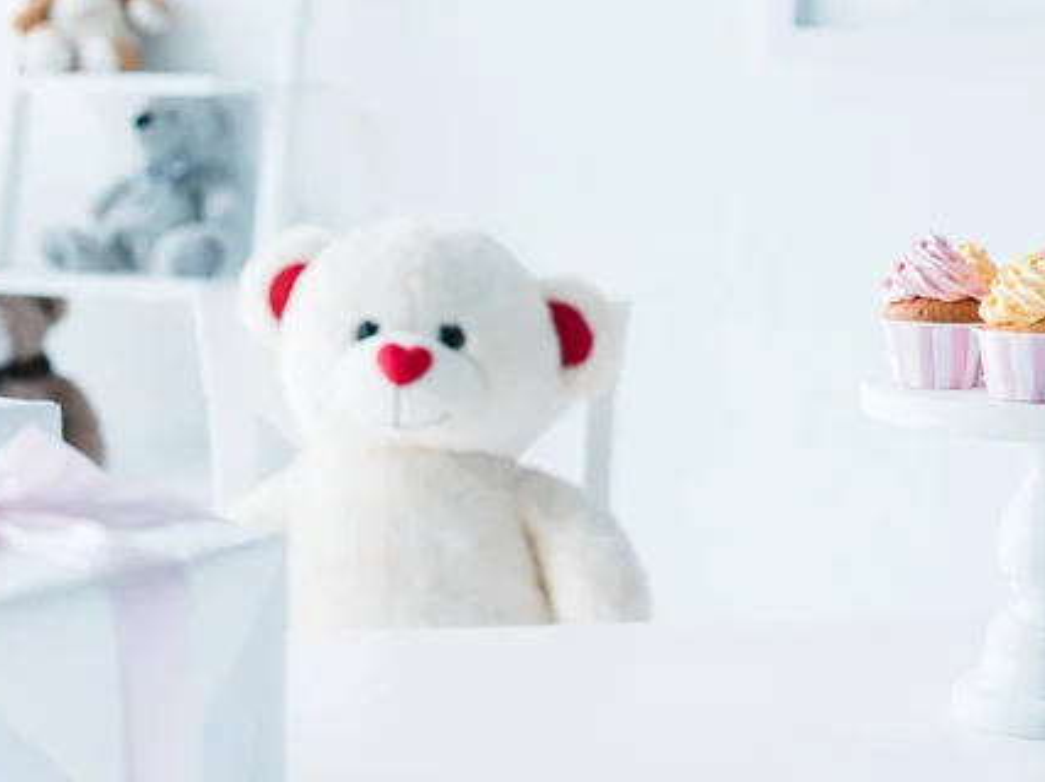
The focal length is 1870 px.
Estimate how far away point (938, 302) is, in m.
1.013
